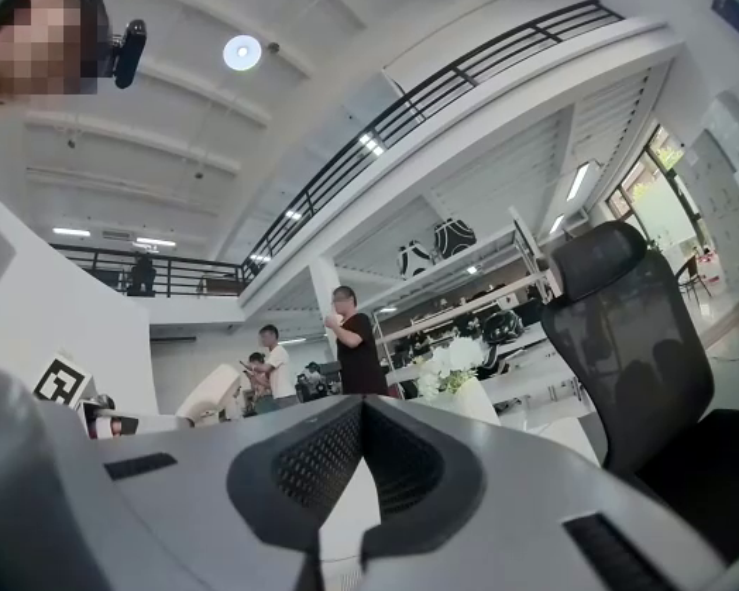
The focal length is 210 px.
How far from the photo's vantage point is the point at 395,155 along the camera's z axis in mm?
1801

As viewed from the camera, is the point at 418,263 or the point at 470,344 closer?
the point at 470,344

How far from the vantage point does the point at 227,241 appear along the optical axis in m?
5.114

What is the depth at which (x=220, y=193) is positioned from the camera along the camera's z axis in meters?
4.878

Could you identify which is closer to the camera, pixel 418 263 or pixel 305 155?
pixel 418 263

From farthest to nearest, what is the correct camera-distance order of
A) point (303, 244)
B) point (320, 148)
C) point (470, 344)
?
point (320, 148), point (303, 244), point (470, 344)

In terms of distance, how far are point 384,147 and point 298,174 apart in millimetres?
3655

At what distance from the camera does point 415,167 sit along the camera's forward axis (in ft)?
5.821

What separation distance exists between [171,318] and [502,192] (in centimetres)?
583.7

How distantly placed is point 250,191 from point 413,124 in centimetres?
392.3

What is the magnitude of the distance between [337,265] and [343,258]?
0.234m

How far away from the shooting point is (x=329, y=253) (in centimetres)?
255.2

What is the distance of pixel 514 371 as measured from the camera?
6.048 ft

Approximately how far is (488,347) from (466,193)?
203.9 centimetres

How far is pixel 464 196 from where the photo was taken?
8.474 feet

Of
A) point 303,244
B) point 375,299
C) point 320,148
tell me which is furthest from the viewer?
point 320,148

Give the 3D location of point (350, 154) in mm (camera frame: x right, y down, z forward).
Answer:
(-269, -2007, 2685)

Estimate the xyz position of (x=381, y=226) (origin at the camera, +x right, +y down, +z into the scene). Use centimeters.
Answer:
(16.6, -95.5, 285.0)

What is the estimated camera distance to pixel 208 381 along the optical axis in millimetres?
222

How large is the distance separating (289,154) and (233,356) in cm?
459.1

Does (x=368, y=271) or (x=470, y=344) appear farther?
(x=368, y=271)

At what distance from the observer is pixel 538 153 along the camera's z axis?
1972mm

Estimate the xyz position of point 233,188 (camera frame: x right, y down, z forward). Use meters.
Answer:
(-3.696, -2.901, 4.818)
